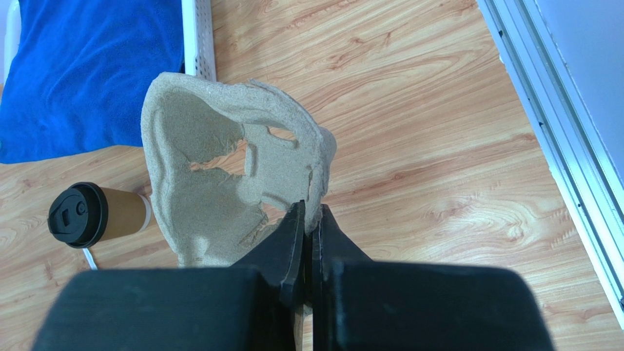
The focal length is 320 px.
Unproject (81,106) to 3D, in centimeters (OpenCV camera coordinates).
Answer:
(-27.9, -8.3, 38.2)

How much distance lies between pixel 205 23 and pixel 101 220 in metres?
0.297

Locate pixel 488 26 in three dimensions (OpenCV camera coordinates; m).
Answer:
(0.206, -0.169, 0.355)

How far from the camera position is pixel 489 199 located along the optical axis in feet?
1.106

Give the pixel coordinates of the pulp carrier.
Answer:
[212, 168]

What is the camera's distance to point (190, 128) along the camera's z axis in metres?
0.151

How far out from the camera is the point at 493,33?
1.162ft

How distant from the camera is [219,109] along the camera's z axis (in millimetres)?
127

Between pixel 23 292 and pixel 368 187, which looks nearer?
pixel 368 187

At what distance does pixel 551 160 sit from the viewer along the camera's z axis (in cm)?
32.5

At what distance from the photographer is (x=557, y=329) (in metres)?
0.307

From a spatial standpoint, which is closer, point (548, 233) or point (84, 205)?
point (548, 233)

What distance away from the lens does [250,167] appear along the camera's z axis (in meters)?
0.171

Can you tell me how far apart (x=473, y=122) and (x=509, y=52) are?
0.293 ft

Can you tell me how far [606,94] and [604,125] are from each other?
0.105 feet

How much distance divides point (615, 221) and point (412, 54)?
27.0cm

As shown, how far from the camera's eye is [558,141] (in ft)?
1.078

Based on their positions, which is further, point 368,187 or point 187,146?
point 368,187

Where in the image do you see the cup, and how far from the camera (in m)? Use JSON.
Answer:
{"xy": [99, 214], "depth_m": 0.407}
